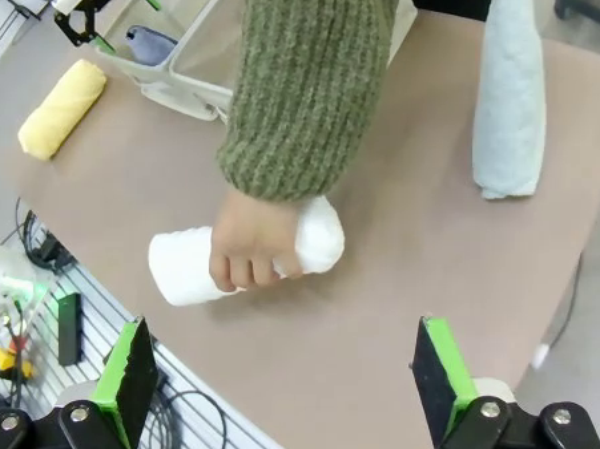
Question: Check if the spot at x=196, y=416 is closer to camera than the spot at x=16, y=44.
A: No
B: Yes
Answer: B

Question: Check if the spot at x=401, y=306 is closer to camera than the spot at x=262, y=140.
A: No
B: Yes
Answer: A

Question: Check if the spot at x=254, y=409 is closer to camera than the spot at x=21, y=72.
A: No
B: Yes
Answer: B

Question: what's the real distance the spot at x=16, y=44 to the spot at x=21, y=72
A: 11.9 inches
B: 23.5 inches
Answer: B

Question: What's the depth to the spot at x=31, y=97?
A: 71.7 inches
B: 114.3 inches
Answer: B

